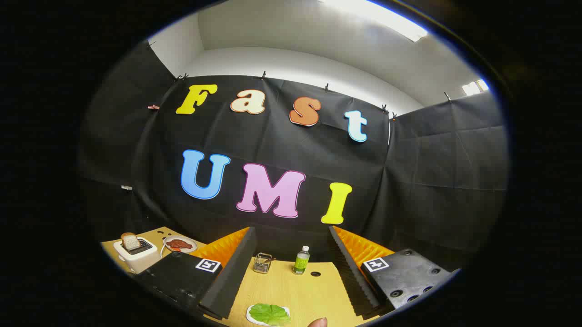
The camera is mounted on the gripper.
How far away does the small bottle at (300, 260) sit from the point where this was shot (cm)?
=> Depth: 57.1 centimetres.
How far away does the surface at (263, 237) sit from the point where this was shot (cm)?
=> Depth: 76.8 centimetres.
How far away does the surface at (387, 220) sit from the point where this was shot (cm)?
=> Depth: 79.0 centimetres.
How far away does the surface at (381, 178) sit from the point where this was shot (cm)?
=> Depth: 90.0 centimetres.
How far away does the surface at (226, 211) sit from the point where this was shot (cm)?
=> Depth: 75.1 centimetres.
